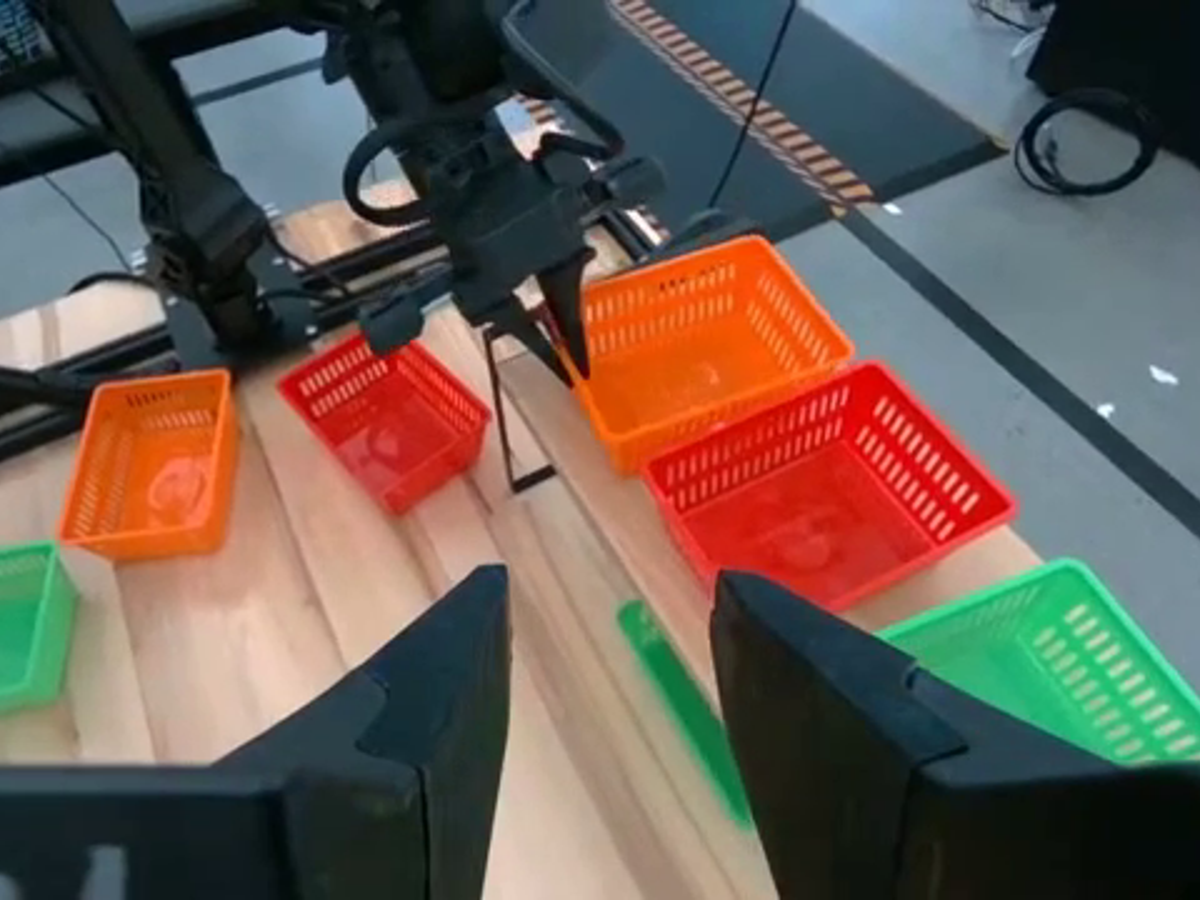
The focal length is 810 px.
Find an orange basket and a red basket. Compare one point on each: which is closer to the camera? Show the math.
Orange basket: at (158, 453), depth ≈ 69.3 cm
Red basket: at (826, 496), depth ≈ 48.6 cm
Depths: 48.6 < 69.3
Closer: red basket
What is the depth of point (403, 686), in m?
0.070
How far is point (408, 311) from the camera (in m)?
0.428
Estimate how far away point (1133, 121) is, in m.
2.145
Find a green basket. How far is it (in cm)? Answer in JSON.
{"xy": [1036, 646], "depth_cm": 41.8}
